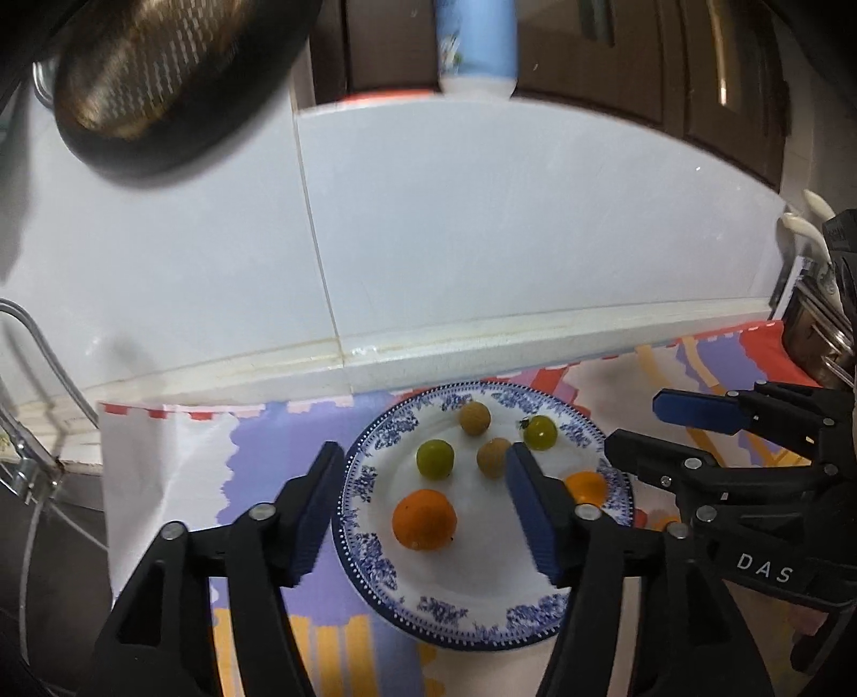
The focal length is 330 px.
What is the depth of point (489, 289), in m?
0.27
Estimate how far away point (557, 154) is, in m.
0.19
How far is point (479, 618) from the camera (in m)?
0.15
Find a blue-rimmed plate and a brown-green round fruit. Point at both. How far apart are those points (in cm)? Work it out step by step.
Blue-rimmed plate: at (477, 594), depth ≈ 16.5 cm
Brown-green round fruit: at (474, 417), depth ≈ 25.5 cm
Difference in the image plane ≈ 10.0 cm
Depth difference = 25.5 - 16.5 = 9.0 cm
Total distance = sqrt(difference in the image plane^2 + depth difference^2) = sqrt(10.0^2 + 9.0^2) = 13.5 cm
